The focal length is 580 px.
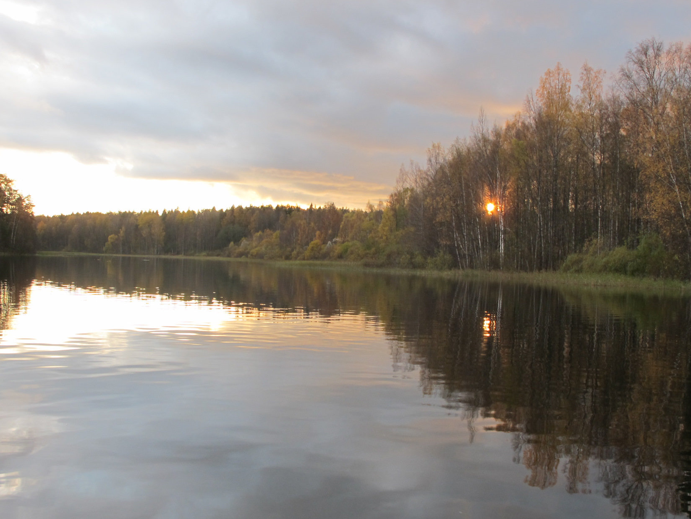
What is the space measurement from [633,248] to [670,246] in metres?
6.72

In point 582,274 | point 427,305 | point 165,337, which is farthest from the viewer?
point 582,274

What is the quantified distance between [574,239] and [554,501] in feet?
157

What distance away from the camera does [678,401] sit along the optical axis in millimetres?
8601

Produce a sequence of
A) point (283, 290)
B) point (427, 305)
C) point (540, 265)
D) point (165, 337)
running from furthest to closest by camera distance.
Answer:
point (540, 265) → point (283, 290) → point (427, 305) → point (165, 337)

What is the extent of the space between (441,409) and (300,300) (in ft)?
64.2

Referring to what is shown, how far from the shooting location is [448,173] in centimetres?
6271

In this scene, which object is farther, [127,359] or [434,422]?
[127,359]

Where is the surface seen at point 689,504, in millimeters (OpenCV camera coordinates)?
(3072, 2187, 5058)

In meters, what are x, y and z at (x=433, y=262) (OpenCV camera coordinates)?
(9.64, 0.28, 62.82)

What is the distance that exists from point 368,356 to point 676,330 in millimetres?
10557

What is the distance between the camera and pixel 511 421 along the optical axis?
7521 millimetres

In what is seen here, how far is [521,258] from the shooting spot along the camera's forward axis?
5154 centimetres

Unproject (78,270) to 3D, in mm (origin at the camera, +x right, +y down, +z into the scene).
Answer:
(-26267, 1082, 58048)

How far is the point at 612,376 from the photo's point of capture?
34.2 ft

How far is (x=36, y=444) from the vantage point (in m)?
6.45

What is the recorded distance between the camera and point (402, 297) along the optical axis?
97.6 feet

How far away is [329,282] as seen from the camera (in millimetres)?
45094

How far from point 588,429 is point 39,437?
21.5 ft

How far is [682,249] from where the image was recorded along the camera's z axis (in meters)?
36.4

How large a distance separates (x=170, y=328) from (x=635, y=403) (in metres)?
12.3

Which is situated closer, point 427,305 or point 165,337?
point 165,337

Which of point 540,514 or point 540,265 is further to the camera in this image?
point 540,265
